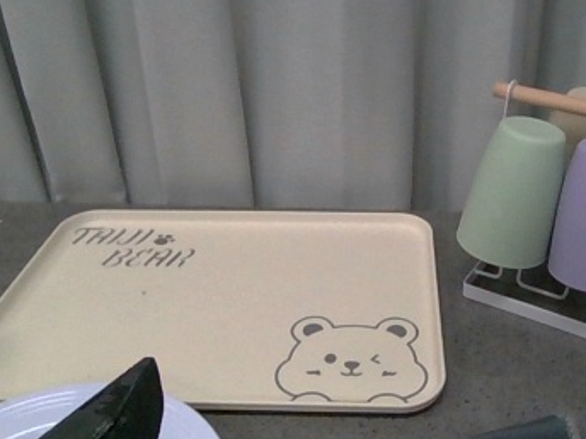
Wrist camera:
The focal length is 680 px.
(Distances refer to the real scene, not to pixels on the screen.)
If I drew a straight line from the spot at pixel [227, 223] to the spot at pixel [74, 171], how long would it be?
18.6 cm
So how far is the spot at pixel [453, 104] from the spot at pixel [33, 375]?
46.9 cm
Would the spot at pixel [227, 223] be farther from the viewpoint than the spot at pixel [184, 421]? True or false?
True
State how much farther from the camera the spot at pixel [74, 171] is than the spot at pixel [33, 375].
23.2 cm
Which has more distance from the camera: the spot at pixel [300, 89] or the spot at pixel [460, 233]?
The spot at pixel [300, 89]
